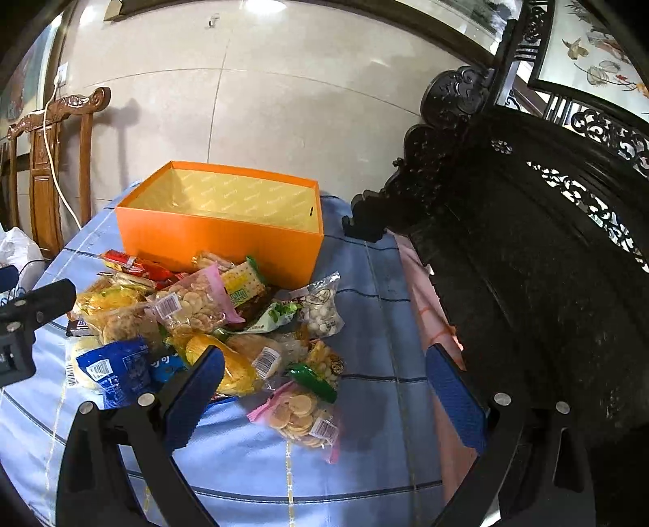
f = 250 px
Prompt: Work out which of the surface at <439, 109> and the surface at <148, 386> is closer to the camera.
Response: the surface at <148, 386>

Prompt: Work out which of the surface at <251, 101> and the surface at <323, 397> is closer to the camera.
Response: the surface at <323, 397>

Prompt: Work out which of the surface at <349, 168> and the surface at <319, 233> is closer to the camera.
Response: the surface at <319, 233>

Prompt: Range to the surface at <256, 183>?
Response: ~48.3 cm

Prompt: What is the distance between the surface at <148, 386> and the surface at <323, 397>, measured point to point?
Response: ~20.3 cm

